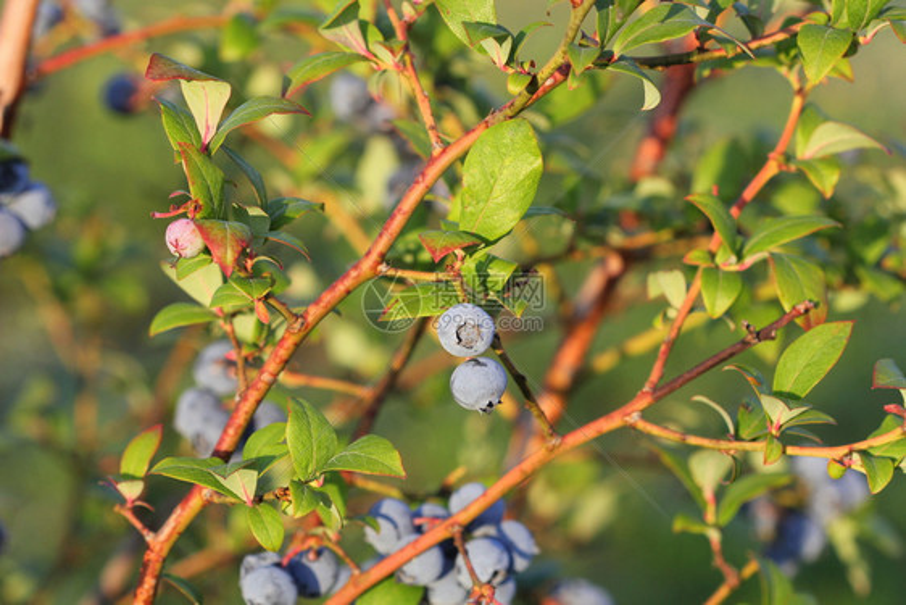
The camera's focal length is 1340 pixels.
The reddish-brown branch at <126, 41> lies at roughly 40.8 cm from the camera.
The blueberry cluster at <806, 515> lies at roughly 44.6 cm from the camera.
The blueberry at <200, 420> lies at roughly 35.2 cm from the camera.
The surface at <814, 310> lies at roughly 30.9 cm from the camera.
The green leaf at <500, 179> lies at roughly 27.7 cm from the camera.
